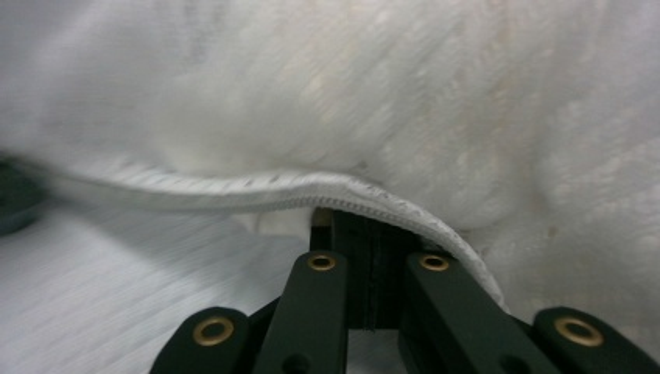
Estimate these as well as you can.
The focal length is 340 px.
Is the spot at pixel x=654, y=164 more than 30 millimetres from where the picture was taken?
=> Yes.
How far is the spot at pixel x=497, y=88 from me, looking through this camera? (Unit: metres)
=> 0.077 metres.
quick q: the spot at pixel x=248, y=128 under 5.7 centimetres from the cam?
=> No.
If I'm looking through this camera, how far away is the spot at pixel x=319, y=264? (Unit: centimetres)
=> 7.2 centimetres.
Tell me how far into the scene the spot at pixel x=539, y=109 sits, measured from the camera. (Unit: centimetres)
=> 7.9 centimetres.
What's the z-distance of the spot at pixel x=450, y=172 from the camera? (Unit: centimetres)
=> 8.3 centimetres.
